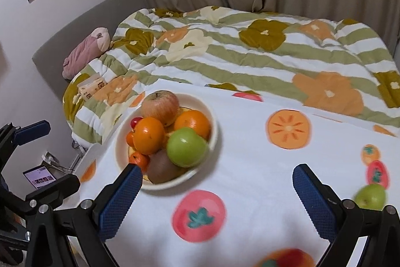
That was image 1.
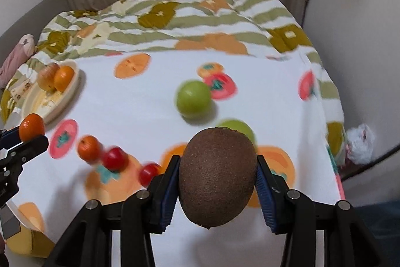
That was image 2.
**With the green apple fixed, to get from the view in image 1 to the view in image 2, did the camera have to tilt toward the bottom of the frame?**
Yes

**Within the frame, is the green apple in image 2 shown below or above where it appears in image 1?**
Above

